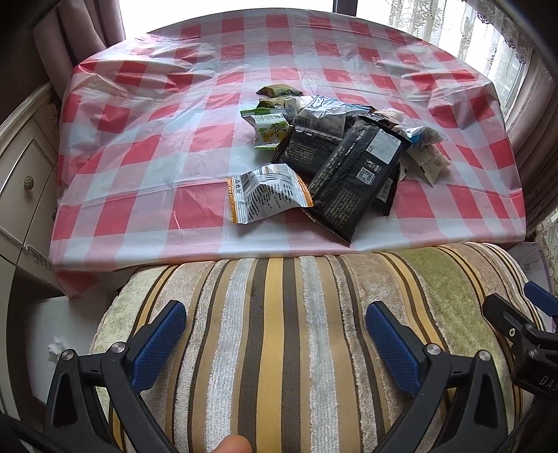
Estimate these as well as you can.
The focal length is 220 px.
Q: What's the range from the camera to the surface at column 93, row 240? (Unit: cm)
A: 18.5 centimeters
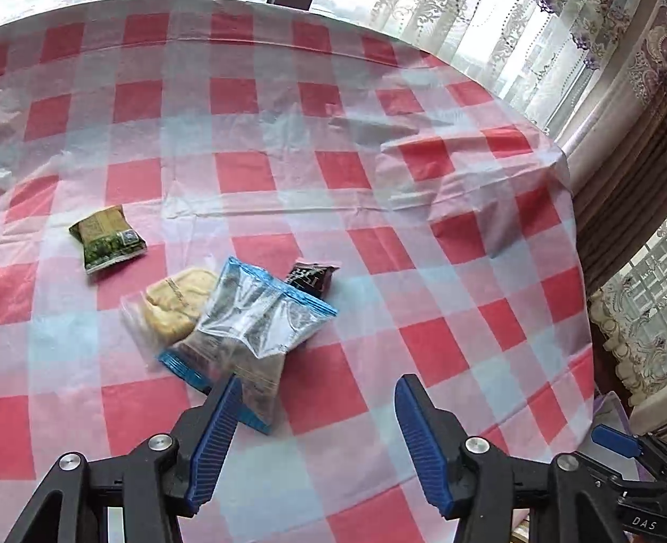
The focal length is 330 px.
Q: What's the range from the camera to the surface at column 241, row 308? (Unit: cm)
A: 18.8 centimeters
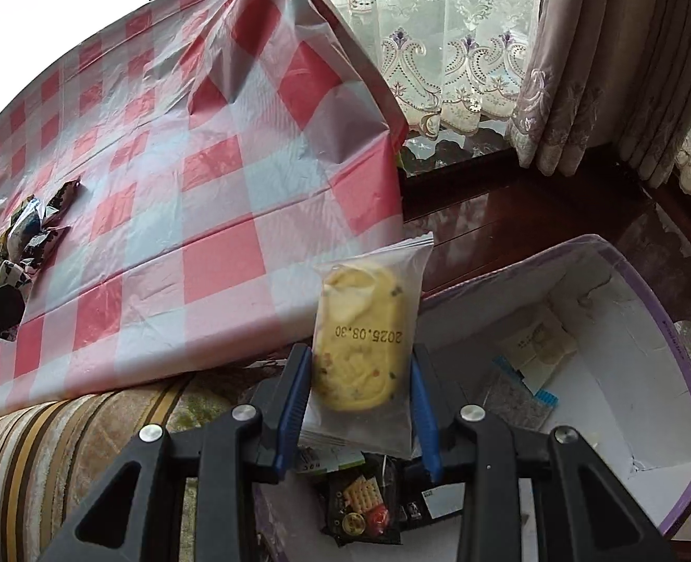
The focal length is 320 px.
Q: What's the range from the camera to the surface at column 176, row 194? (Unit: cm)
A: 23.6 centimeters
